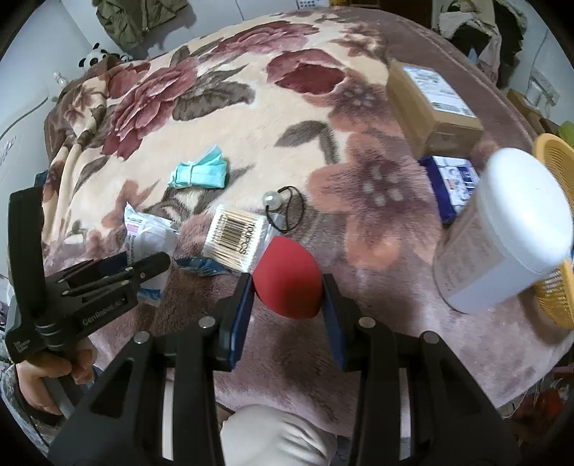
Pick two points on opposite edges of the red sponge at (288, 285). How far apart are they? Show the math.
True span ≈ 3.7 cm
Endpoints: (275, 312), (307, 250)
Span in the image = √((307 - 275)² + (312 - 250)²) = 70 px
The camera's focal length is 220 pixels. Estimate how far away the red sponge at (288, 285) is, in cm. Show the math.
Distance from the camera = focal length · true span / span in the image = 220 · 3.7 / 70 = 11.6 cm
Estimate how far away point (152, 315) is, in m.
0.25
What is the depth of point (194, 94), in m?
0.47
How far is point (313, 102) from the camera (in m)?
0.33
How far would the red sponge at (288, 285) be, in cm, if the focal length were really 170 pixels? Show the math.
Distance from the camera = focal length · true span / span in the image = 170 · 3.7 / 70 = 9.0 cm
